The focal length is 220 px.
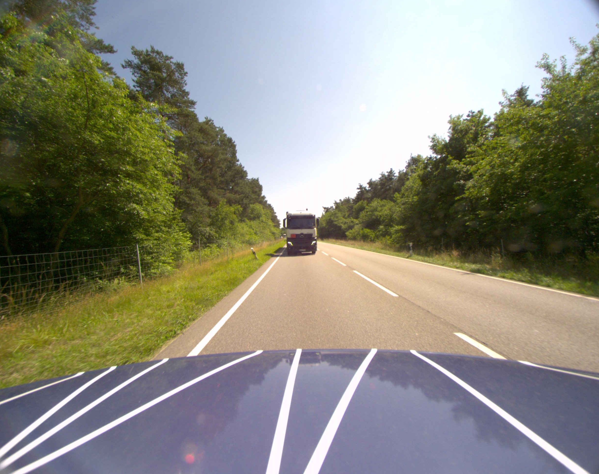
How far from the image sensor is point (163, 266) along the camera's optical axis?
37.4 feet

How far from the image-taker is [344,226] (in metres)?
62.1

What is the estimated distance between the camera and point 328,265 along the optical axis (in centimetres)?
1231

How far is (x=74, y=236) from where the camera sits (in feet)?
31.0

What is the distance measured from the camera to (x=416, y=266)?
1083 centimetres

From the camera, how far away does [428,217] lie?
2029cm

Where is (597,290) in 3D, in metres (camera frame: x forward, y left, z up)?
(6.41, -8.59, -1.56)

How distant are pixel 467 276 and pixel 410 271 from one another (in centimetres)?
194

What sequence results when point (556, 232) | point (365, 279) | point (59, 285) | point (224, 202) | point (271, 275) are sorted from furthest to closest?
1. point (224, 202)
2. point (556, 232)
3. point (59, 285)
4. point (271, 275)
5. point (365, 279)

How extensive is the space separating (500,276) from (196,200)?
74.8ft

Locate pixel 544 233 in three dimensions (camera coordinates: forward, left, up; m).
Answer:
(12.62, -13.86, 0.19)

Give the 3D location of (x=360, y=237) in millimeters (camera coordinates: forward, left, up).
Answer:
(43859, -11975, -65)

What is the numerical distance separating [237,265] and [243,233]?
1000 inches

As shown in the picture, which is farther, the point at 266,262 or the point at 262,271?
the point at 266,262

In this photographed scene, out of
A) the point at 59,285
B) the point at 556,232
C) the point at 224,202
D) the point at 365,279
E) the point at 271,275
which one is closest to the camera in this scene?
the point at 365,279

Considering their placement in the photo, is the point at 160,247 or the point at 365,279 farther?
the point at 160,247

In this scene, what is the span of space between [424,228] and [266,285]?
57.5 ft

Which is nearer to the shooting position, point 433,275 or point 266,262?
point 433,275

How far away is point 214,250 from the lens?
24.6 meters

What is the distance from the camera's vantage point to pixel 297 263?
43.9 feet

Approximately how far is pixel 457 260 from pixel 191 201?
22.1 metres

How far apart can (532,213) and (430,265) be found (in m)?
5.92

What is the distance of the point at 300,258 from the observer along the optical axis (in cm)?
1625
